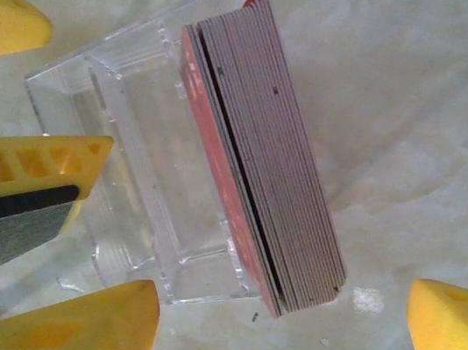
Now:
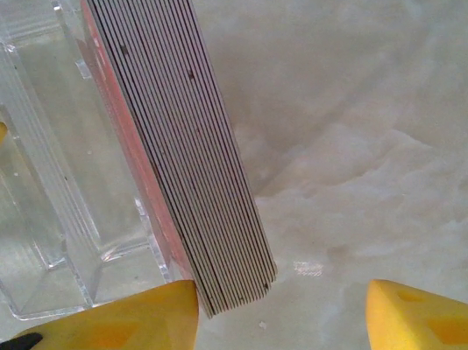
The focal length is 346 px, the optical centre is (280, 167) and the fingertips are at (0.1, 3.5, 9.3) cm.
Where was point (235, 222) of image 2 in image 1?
[309, 225]
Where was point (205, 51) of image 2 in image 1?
[288, 69]
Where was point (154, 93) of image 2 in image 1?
[242, 106]
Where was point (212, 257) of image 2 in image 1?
[287, 258]
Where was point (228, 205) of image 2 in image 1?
[303, 208]
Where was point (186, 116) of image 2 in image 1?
[269, 127]
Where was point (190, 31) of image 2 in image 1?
[276, 53]
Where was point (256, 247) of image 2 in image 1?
[328, 249]
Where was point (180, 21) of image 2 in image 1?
[268, 44]
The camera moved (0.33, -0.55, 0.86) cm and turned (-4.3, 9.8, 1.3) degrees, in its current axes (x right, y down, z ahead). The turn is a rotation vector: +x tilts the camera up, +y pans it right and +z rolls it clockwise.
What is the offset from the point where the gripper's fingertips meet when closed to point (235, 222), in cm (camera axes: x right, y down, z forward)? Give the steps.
Match in image 1: (309, 225)
Lens distortion: small
Corrected for the turn = (309, 225) rotated by (4.3, -9.8, -1.3) degrees = (251, 199)
Parallax in y = 199 - 222 = -23 px
Pixels from centre = 199 - 167 = 32 px
Depth = (focal length * move down - pixels from centre * move ahead) / parallax = (346 * (-0.55) - 32 * 0.86) / (-23) = (-190.3 - 27.52) / (-23) = -217.82 / (-23) = 9.5 cm
Right of the camera = (x - centre x) * depth / focal length = (235 - 280) * 9.5 / 346 = -1.2 cm
Down from the camera = (y - centre y) * depth / focal length = (222 - 167) * 9.5 / 346 = 1.5 cm
Offset = (right, down, depth) - fingertips = (-1.2, 1.5, 9.5) - (0.1, 3.5, 9.3) = (-1.3, -2.0, 0.2) cm
Between the fingers? maybe
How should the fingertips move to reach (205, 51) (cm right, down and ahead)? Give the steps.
Match in image 1: (288, 69)
Lens distortion: small
Corrected for the turn = (288, 69) rotated by (4.3, -9.8, -1.3) degrees = (225, 39)
Parallax in x = 225 - 205 = 20 px
Pixels from centre = 225 - 280 = -55 px
Depth = (focal length * move right - pixels from centre * move ahead) / parallax = (346 * 0.33 - (-55) * 0.86) / 20 = (114.18 - (-47.3)) / 20 = 161.48 / 20 = 8.1 cm
Right of the camera = (x - centre x) * depth / focal length = (205 - 280) * 8.1 / 346 = -1.8 cm
Down from the camera = (y - centre y) * depth / focal length = (51 - 167) * 8.1 / 346 = -2.7 cm
Offset = (right, down, depth) - fingertips = (-1.8, -2.7, 8.1) - (0.1, 3.5, 9.3) = (-1.9, -6.2, -1.2) cm
Between the fingers? no
